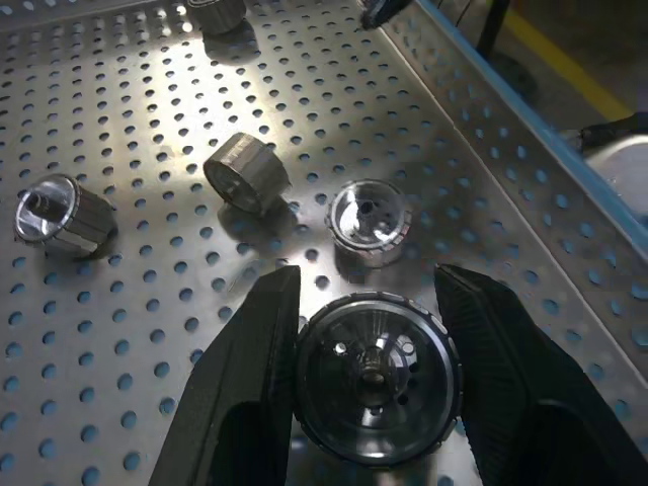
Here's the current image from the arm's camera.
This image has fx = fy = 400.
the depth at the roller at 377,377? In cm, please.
8.6 cm
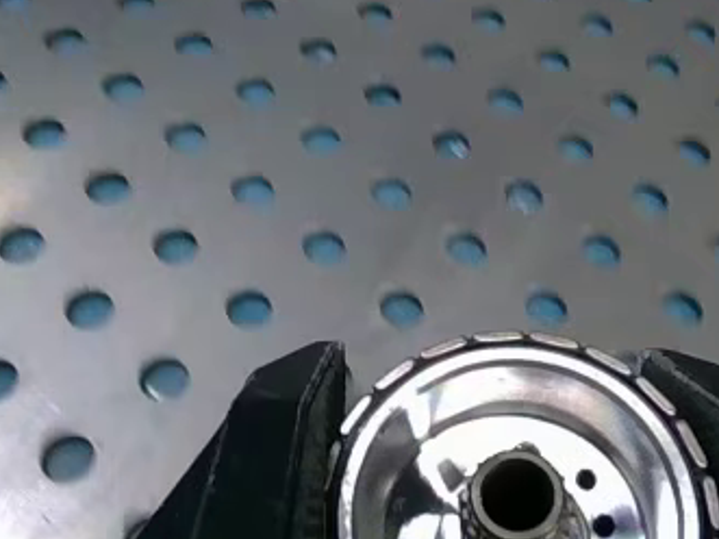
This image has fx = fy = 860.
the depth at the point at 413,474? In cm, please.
8.5 cm
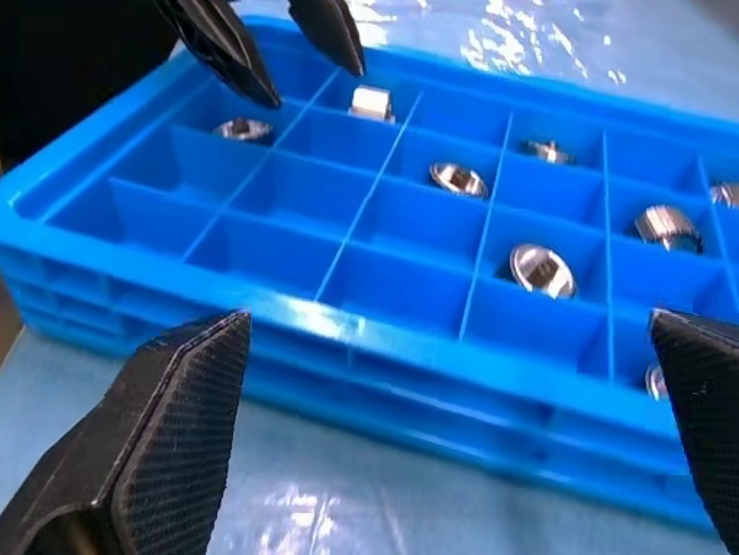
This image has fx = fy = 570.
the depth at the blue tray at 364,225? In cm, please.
24.7 cm
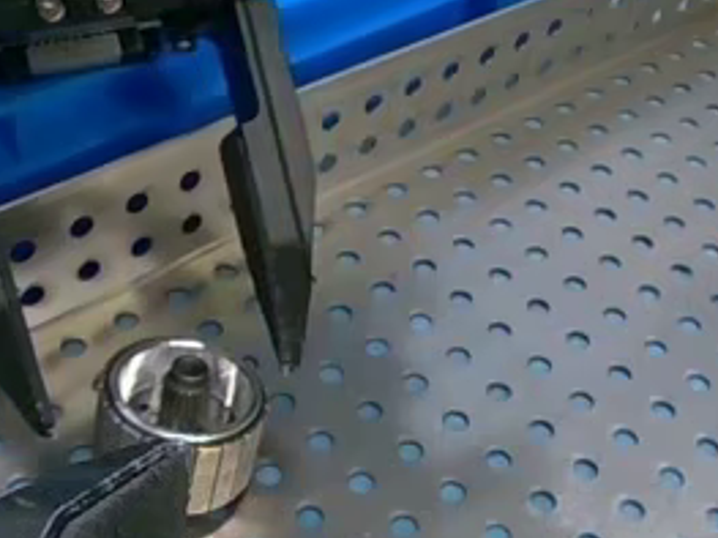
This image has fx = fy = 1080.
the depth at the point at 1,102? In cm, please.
24.6 cm
